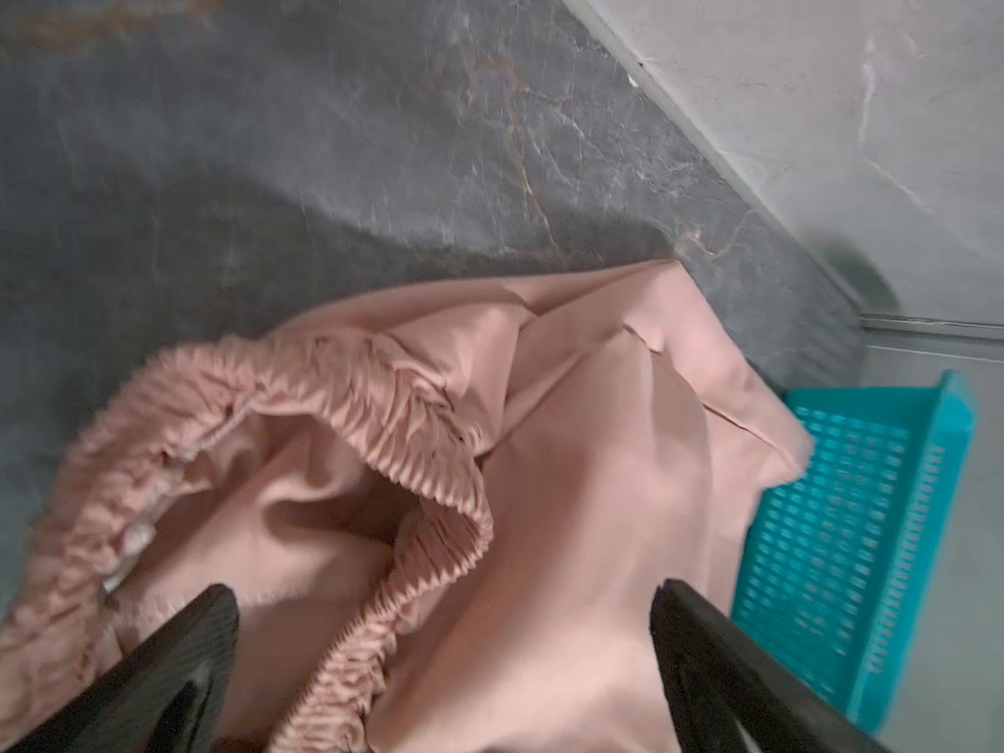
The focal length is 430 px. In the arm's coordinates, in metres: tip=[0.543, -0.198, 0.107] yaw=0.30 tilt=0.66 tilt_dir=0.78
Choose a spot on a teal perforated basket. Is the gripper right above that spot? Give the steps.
Teal perforated basket: at (847, 532)
Going straight down, the gripper lands at: (311, 475)
Error right in the image ≈ 0.412 m
Error up in the image ≈ -0.122 m
Image right, in the arm's axes = (cos(yaw), sin(yaw)) = (cos(0.30), sin(0.30)) = (0.955, 0.296)
Image up, in the arm's axes = (-sin(yaw), cos(yaw)) = (-0.296, 0.955)
Move = error right × image right + error up × image up = 0.412 × (0.955, 0.296) + (-0.122) × (-0.296, 0.955) = (0.430, 0.005) m
Target = tip + move = (0.543, -0.198) + (0.430, 0.005) = (0.973, -0.193) m
Distance to move = √(0.430² + 0.005²) = 0.430 m
Lined up (within 0.02 m)? 0.430 ≥ 0.02, so no
